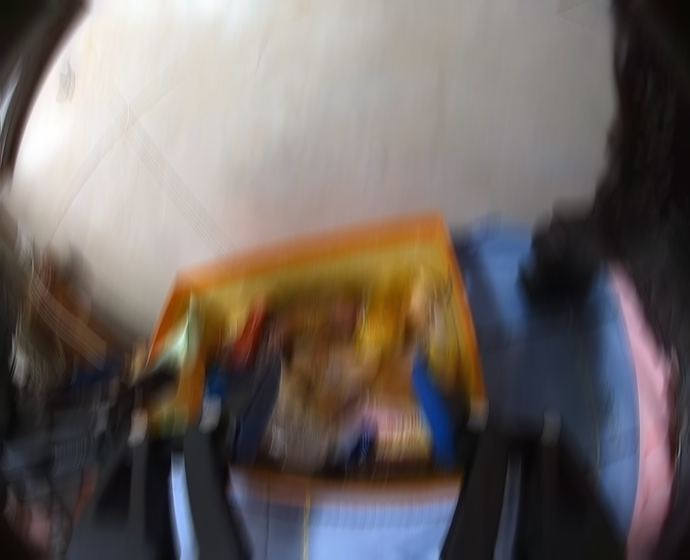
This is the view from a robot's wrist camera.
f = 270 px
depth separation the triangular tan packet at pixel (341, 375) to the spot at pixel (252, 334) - 4 in
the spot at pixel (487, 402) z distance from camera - 9 in
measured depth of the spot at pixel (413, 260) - 10 in
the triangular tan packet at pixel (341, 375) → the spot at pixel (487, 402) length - 6 in
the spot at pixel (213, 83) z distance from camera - 6 in
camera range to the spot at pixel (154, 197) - 10 in
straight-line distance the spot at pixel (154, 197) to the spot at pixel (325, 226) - 9 in
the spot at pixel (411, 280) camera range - 11 in
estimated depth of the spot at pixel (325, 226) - 12 in
